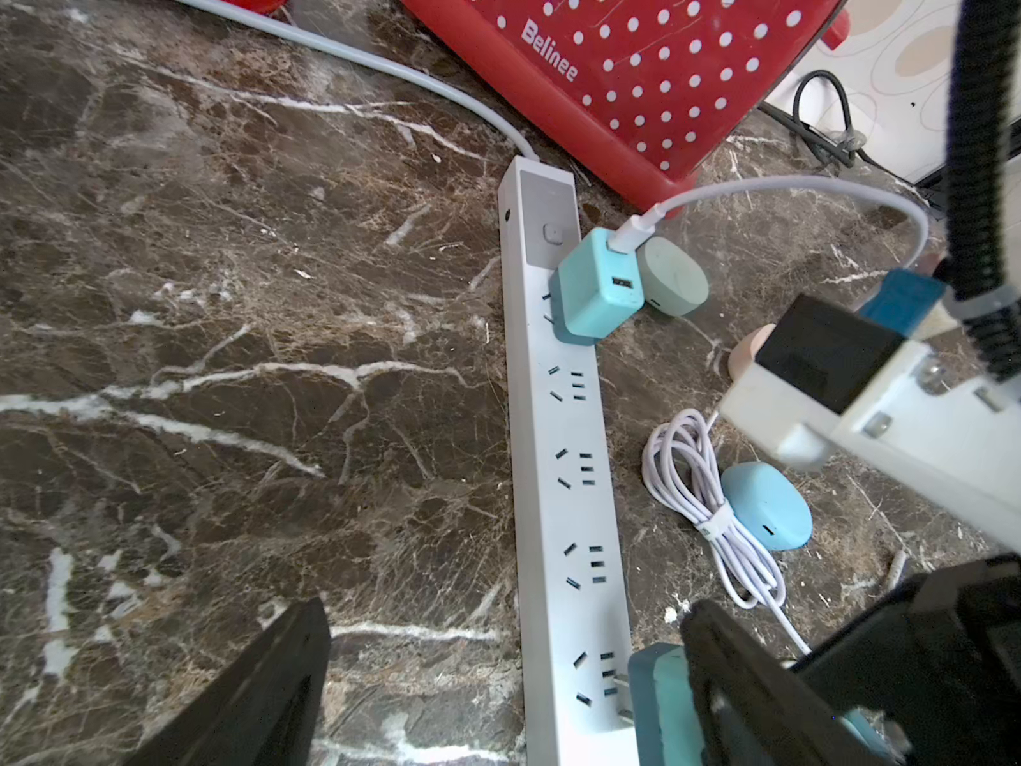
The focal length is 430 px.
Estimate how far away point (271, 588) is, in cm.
17.5
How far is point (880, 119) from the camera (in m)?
0.596
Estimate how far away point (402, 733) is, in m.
0.177
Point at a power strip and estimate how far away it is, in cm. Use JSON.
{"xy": [572, 586], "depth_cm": 19.4}
